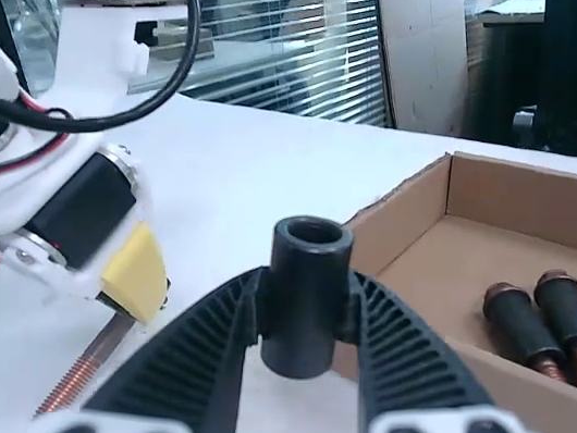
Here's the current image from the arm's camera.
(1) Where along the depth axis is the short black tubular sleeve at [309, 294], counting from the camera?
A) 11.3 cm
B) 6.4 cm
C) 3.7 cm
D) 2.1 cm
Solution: A
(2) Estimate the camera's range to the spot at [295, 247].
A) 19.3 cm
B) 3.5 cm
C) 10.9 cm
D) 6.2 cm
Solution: C
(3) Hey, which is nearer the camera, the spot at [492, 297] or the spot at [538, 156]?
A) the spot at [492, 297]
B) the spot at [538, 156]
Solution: A
